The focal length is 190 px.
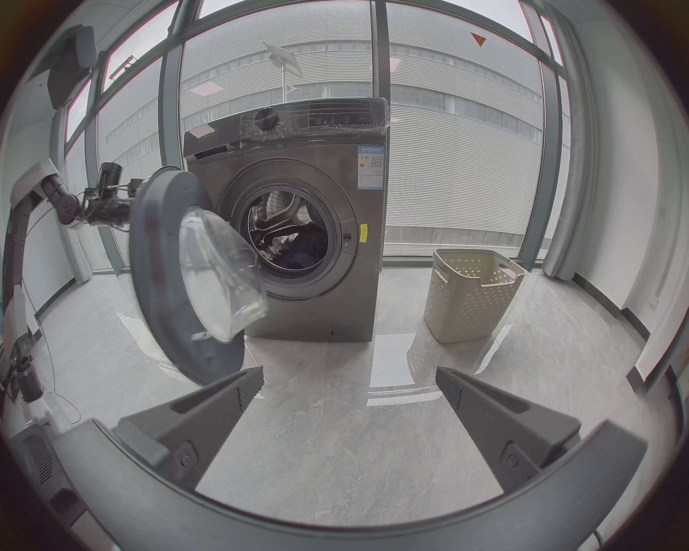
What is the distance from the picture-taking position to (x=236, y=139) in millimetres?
380

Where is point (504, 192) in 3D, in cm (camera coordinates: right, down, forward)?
(125.3, -64.7, 110.3)

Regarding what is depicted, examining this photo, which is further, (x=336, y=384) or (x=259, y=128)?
(x=336, y=384)

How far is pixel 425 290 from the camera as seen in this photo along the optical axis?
1100 mm

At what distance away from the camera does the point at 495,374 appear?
0.57 meters

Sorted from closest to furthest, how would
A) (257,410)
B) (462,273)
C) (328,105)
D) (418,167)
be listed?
(328,105)
(257,410)
(462,273)
(418,167)

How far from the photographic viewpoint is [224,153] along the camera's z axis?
1.312 ft

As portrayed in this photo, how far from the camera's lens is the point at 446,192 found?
3.707ft

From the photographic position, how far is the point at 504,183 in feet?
3.49

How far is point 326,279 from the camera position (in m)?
0.61

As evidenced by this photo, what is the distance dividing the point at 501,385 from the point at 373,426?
0.53 meters

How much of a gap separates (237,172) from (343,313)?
1.871 feet

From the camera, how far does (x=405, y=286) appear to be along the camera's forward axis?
1147 mm

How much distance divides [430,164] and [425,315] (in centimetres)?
94.3

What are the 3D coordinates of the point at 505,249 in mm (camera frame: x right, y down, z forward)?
(1475, -237, 1373)

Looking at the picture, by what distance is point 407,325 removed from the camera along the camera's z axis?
85.7 centimetres

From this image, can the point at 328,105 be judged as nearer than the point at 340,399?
Yes

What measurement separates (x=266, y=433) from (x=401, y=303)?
0.86m

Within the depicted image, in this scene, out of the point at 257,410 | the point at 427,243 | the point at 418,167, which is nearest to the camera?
the point at 257,410

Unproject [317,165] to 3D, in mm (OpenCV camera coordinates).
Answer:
(-67, -278, 429)

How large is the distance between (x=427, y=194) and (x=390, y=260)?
538mm

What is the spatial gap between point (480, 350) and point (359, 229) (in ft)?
2.48
